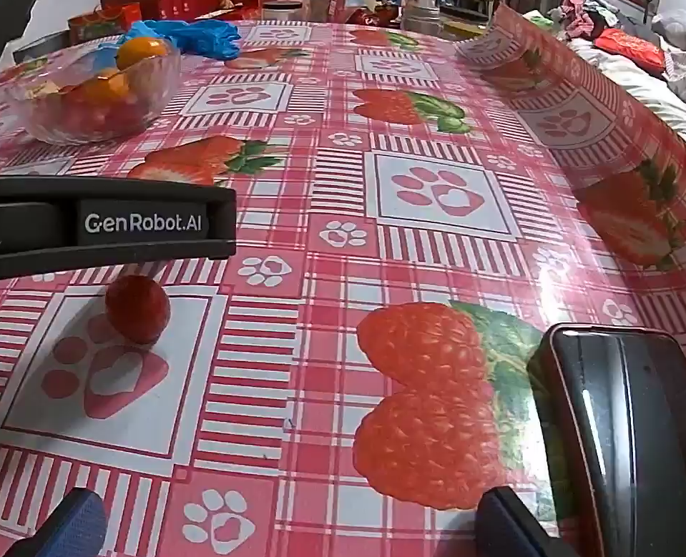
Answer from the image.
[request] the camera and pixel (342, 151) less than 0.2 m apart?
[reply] No
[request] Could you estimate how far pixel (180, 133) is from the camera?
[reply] ~0.263 m
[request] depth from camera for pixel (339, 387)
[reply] ~0.133 m
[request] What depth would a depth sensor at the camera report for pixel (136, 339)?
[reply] ~0.135 m
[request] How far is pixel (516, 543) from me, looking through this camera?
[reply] ~0.080 m
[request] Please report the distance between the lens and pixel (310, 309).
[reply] ~0.156 m
